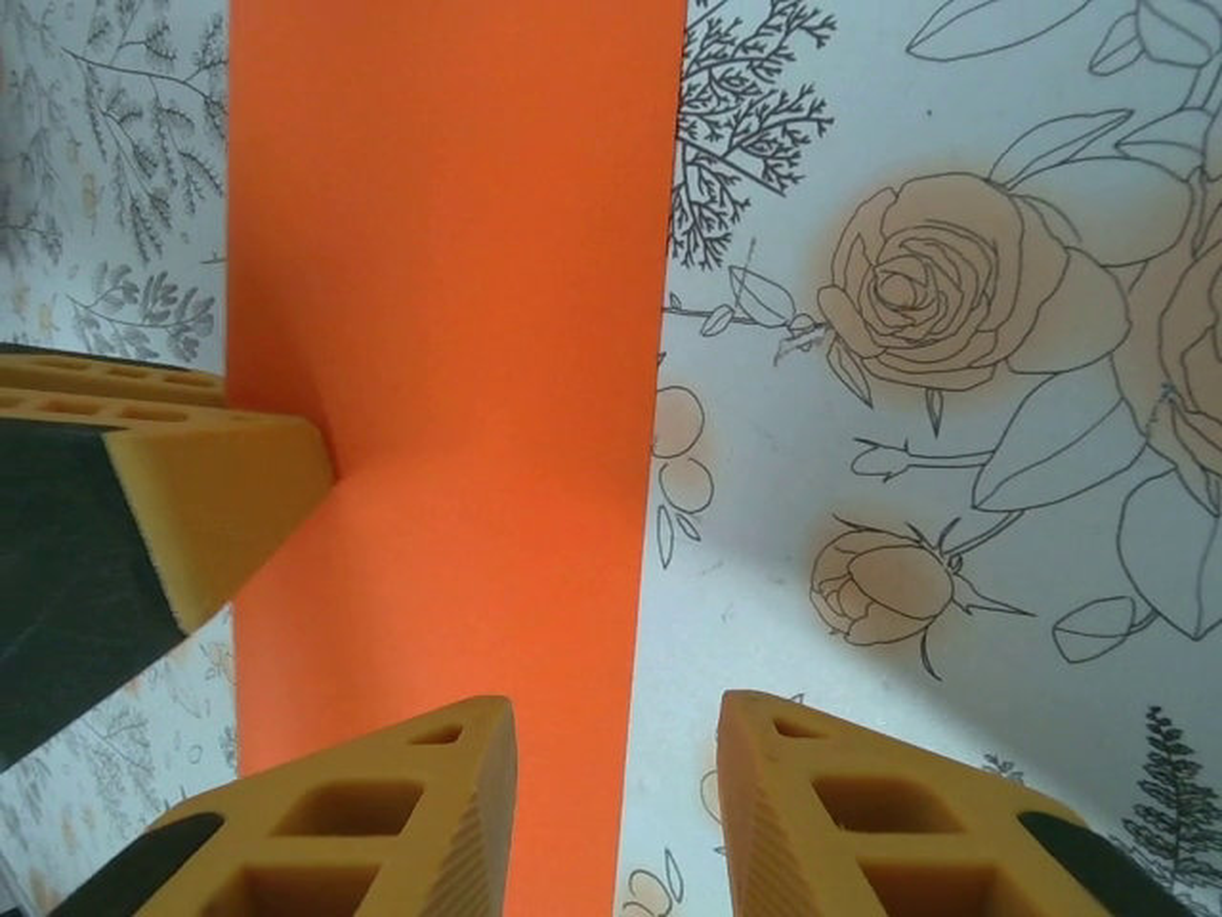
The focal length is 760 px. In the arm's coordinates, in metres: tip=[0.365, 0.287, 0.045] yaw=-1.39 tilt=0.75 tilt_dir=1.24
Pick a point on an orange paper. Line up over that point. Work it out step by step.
Orange paper: pixel (451, 167)
Going straight down, the gripper lands at: (736, 660)
Offset right in the image ~ -0.053 m
Offset up in the image ~ 0.081 m
Image right, in the arm's axes = (cos(yaw), sin(yaw)) = (cos(-1.39), sin(-1.39)) = (0.180, -0.984)
Image up, in the arm's axes = (-sin(yaw), cos(yaw)) = (0.984, 0.180)
Move = offset right * image right + offset up * image up = -0.053 * (0.180, -0.984) + 0.081 * (0.984, 0.180) = (0.070, 0.067) m
New position = tip + move = (0.365, 0.287) + (0.070, 0.067) = (0.435, 0.354) m
Distance to move = sqrt(0.070**2 + 0.067**2) = 0.097 m
Lined up before moving (within 0.02 m)? 0.097 >= 0.02, so no
